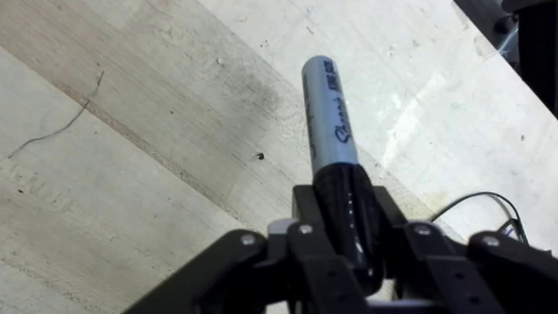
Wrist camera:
The picture puts the marker at column 335, row 131 at a depth of 17.7 centimeters.
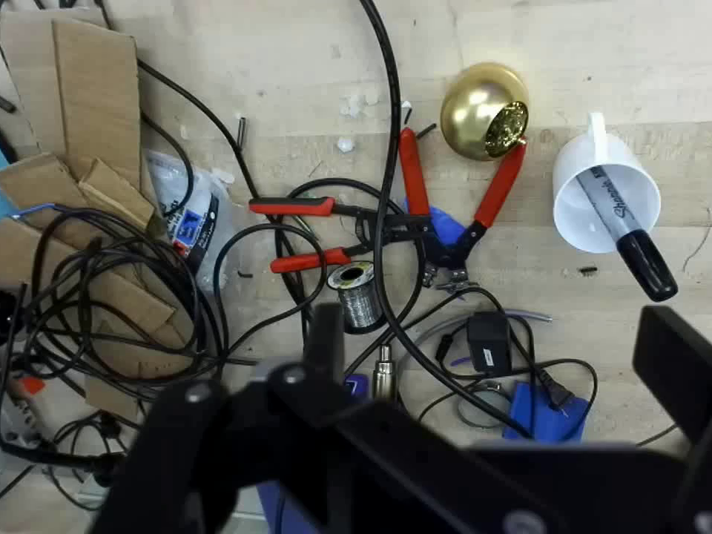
The picture puts the spot at pixel column 612, row 143 at a depth of 40.3 centimeters.
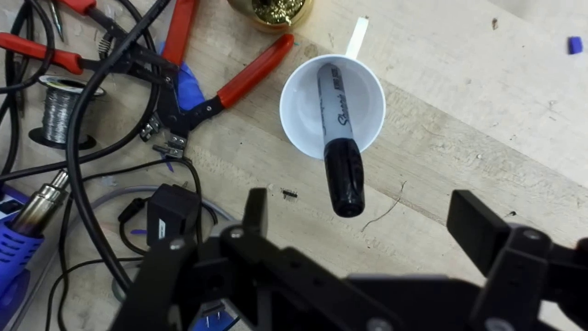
The picture puts the spot at pixel column 240, row 130 at a depth of 32.7 centimeters.
